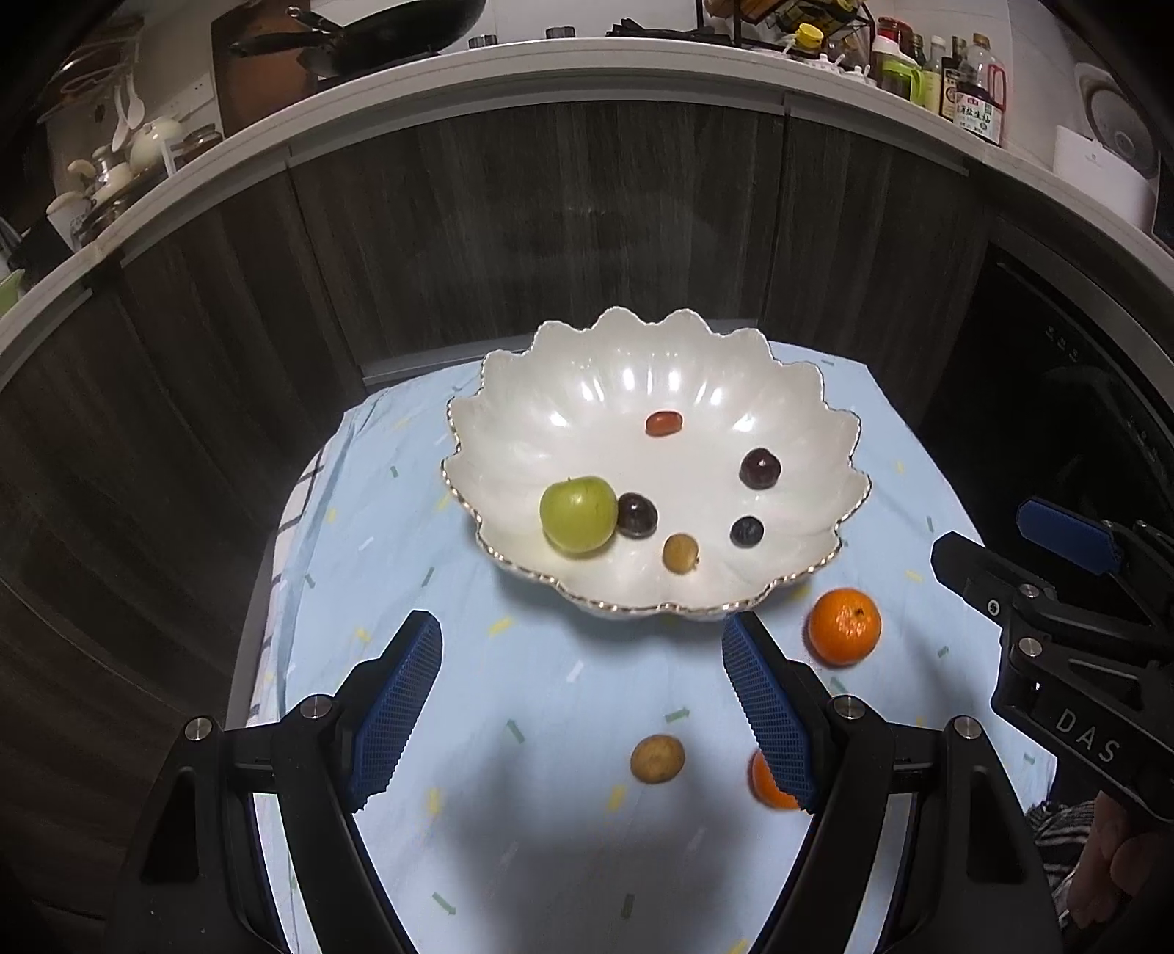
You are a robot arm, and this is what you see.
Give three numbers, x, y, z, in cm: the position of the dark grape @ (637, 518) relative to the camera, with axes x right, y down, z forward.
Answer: (3.6, 1.2, 28.4)
